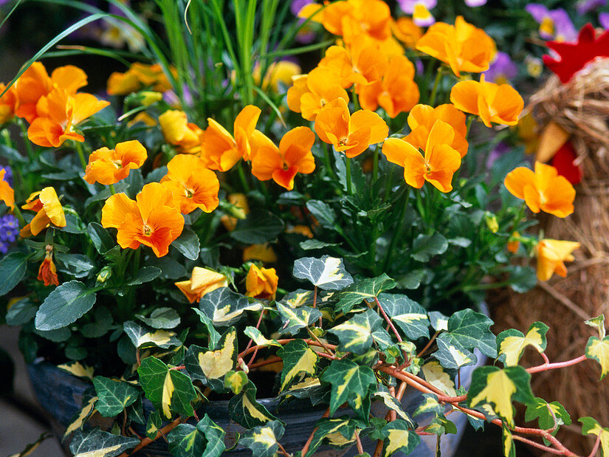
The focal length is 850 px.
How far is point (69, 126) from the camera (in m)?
0.491
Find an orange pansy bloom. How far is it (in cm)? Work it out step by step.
Pixel: (145, 218)
Opposite edges: (101, 212), (184, 224)
Apparent size = √((184 - 101)² + (224 - 212)²) = 84 px
True size ≈ 4.5 cm
Distance = focal length × true size / apparent size = 850 × 4.5 / 84 = 45.5 cm
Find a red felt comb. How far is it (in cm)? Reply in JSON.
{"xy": [583, 51], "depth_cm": 62.9}
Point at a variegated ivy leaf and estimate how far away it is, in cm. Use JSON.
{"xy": [95, 450], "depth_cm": 45.4}
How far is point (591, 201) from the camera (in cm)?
62.4
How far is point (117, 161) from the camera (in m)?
0.476
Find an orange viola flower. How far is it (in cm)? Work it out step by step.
Pixel: (458, 46)
Opposite edges: (422, 37), (494, 55)
Apparent size = √((494 - 422)² + (55 - 37)²) = 74 px
True size ≈ 4.6 cm
Distance = focal length × true size / apparent size = 850 × 4.6 / 74 = 52.8 cm
